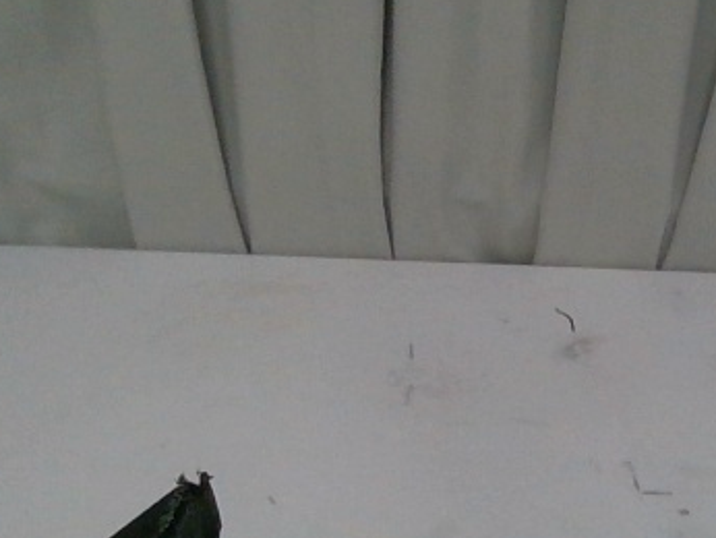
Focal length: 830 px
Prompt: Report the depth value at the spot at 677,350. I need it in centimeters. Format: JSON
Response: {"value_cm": 57.8}

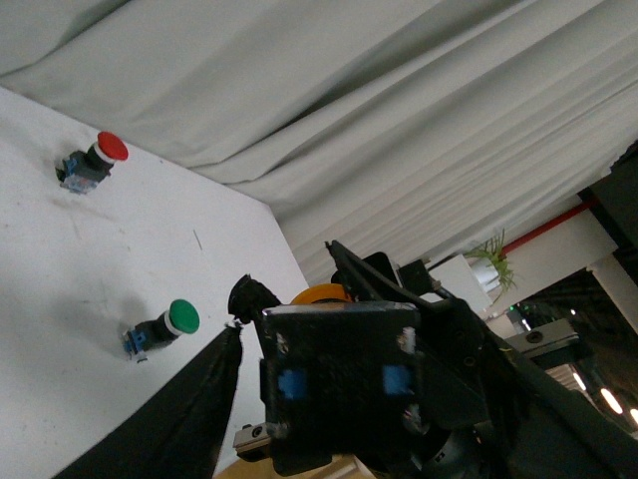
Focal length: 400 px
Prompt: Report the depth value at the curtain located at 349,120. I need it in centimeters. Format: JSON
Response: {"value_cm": 80.4}

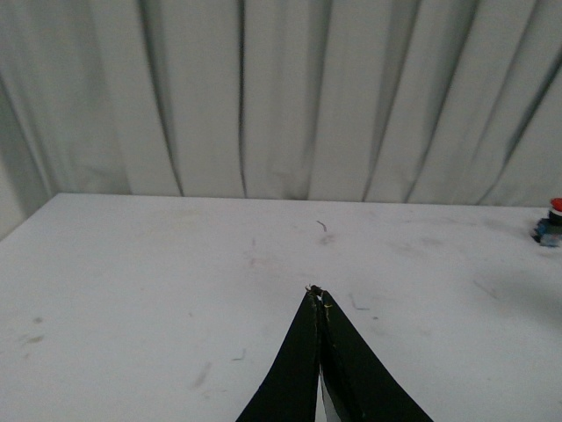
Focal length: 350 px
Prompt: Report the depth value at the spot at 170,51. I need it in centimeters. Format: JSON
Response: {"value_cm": 50.6}

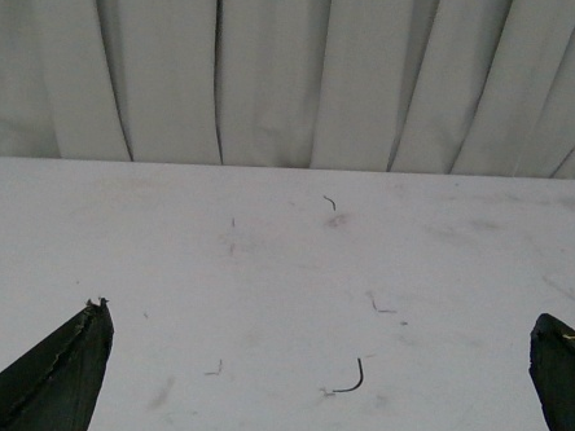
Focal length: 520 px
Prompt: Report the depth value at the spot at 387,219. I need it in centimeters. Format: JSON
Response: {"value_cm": 61.6}

